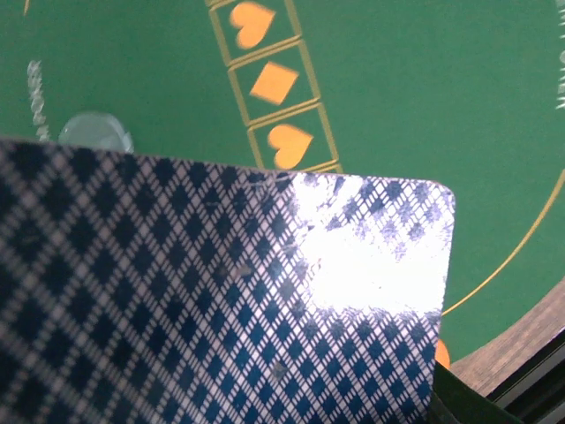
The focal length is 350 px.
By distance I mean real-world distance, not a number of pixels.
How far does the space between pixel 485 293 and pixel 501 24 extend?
0.595 ft

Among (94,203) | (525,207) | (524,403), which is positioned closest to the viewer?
(94,203)

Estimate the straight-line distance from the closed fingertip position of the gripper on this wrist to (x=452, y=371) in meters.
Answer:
0.221

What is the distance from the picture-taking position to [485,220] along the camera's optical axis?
0.783 feet

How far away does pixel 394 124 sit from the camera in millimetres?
240

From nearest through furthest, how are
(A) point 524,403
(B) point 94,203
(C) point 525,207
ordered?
(B) point 94,203 < (C) point 525,207 < (A) point 524,403

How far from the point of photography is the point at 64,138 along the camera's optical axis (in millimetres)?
273

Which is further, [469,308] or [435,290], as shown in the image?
[469,308]

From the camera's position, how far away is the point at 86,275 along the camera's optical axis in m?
0.043

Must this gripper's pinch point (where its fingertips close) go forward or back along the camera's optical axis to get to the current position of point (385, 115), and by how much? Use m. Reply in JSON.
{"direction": "forward", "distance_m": 0.145}

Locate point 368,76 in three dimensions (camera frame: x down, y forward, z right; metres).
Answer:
(-0.096, 0.239, 0.057)

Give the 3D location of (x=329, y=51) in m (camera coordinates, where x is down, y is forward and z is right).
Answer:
(-0.114, 0.241, 0.031)

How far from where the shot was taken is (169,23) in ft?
0.840

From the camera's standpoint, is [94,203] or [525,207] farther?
[525,207]

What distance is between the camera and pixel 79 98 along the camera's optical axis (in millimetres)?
275

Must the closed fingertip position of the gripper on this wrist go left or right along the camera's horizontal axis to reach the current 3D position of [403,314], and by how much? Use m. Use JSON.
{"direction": "right", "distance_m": 0.019}

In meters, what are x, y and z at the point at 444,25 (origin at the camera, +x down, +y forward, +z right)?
(-0.126, 0.227, 0.105)

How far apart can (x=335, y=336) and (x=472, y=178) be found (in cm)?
22.2

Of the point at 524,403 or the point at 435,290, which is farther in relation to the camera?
the point at 524,403

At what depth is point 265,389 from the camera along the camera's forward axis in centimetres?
5.4

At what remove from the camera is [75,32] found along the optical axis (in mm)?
269

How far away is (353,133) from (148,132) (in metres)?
0.157

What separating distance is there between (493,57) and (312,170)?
13.9cm

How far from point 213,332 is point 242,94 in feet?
0.754

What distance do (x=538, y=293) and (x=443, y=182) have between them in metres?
0.103

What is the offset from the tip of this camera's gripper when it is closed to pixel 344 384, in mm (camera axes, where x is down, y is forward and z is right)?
(-7, -39, 9)

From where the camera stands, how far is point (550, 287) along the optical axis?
9.36 inches
